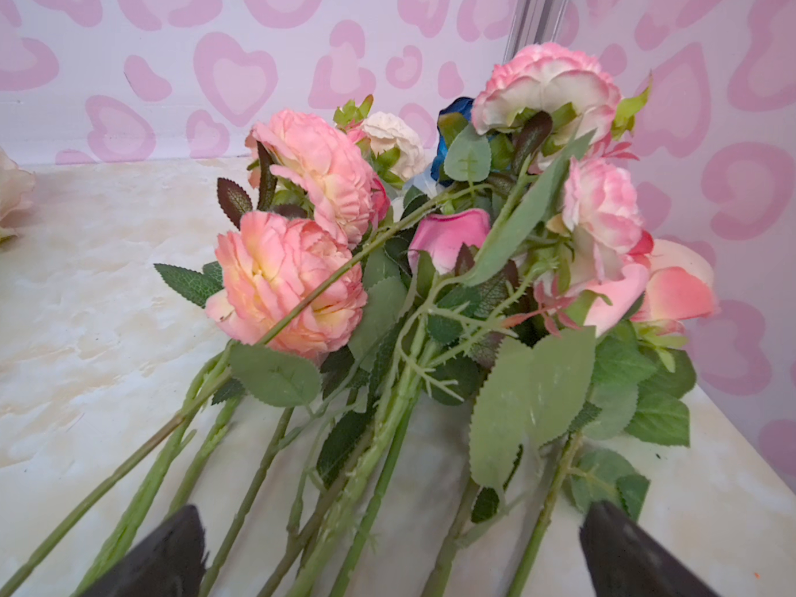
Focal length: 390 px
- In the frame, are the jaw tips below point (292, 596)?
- No.
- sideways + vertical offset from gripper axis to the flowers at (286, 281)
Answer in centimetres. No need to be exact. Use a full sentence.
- To line the gripper up with the flowers at (286, 281) in its own frame, it should move 4 centimetres to the left and 2 centimetres up.
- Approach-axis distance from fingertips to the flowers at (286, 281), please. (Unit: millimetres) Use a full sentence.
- The flowers at (286, 281) lies ahead of the gripper tips, along the gripper axis, by 91 millimetres.
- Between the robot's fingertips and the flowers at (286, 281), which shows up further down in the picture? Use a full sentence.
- In the picture, the robot's fingertips appear further down.
